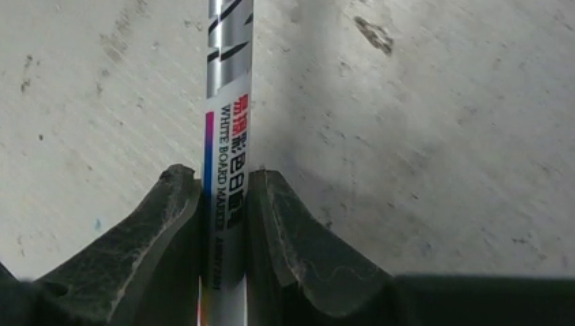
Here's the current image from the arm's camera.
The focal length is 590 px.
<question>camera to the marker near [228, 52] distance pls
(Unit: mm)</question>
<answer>115 mm or so.</answer>
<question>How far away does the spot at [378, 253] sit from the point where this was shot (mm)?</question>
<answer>154 mm, roughly.</answer>
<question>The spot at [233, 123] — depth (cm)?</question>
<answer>Maybe 12.1 cm.</answer>
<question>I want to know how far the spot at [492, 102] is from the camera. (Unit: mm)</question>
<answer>Maybe 131 mm.</answer>
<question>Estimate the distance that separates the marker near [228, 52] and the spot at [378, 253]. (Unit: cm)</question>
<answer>Roughly 6.8 cm.</answer>
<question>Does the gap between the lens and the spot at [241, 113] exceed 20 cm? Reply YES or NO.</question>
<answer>NO</answer>
